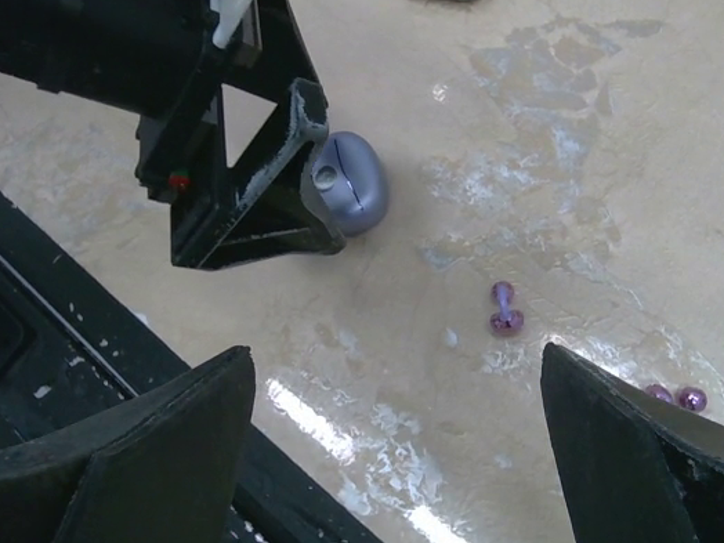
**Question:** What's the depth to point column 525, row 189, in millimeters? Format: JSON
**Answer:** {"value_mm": 313}

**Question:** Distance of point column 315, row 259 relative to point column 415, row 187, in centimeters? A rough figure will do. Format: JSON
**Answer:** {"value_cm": 8}

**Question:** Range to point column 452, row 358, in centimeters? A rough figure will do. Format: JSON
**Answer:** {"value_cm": 30}

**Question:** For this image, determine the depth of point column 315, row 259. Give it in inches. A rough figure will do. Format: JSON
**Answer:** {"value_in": 13}

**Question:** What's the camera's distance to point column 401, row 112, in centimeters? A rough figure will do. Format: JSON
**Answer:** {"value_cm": 35}

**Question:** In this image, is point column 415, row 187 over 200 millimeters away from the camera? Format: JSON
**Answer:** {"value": true}

